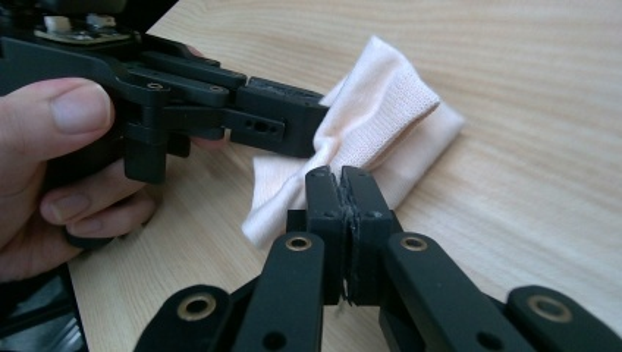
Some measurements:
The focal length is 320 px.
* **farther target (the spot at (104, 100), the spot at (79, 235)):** the spot at (79, 235)
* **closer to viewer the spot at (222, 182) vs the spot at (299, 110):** the spot at (299, 110)
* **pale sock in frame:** yes
